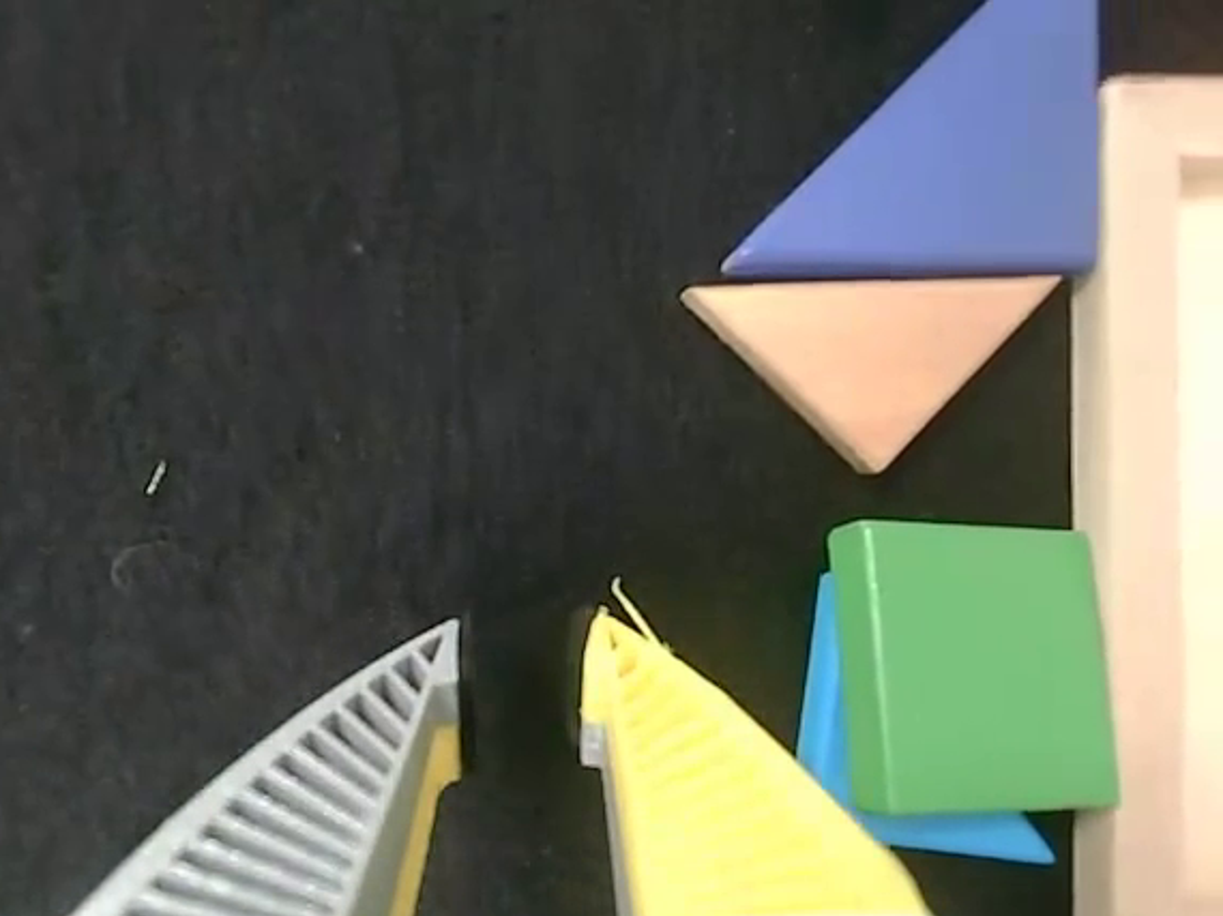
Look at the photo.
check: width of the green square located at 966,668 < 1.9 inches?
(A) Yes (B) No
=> (A) Yes
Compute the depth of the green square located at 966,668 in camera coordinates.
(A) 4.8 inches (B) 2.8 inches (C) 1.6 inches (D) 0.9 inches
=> (A) 4.8 inches
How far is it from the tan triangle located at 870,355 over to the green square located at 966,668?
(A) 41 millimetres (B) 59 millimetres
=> (A) 41 millimetres
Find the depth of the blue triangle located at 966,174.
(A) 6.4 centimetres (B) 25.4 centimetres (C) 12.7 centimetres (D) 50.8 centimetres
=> (C) 12.7 centimetres
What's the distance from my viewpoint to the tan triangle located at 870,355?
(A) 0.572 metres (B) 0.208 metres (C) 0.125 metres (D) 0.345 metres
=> (C) 0.125 metres
